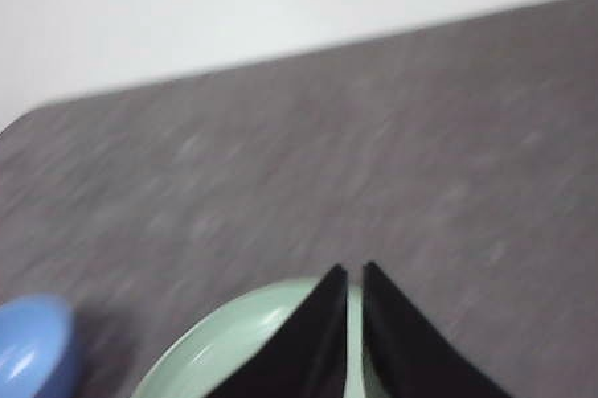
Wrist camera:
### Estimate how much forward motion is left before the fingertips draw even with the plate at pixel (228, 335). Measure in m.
0.249 meters

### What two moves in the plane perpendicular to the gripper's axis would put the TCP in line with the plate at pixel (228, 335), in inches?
left 3.5 inches, down 8.5 inches

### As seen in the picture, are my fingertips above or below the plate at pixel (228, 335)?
above

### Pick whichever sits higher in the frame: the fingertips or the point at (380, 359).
the fingertips

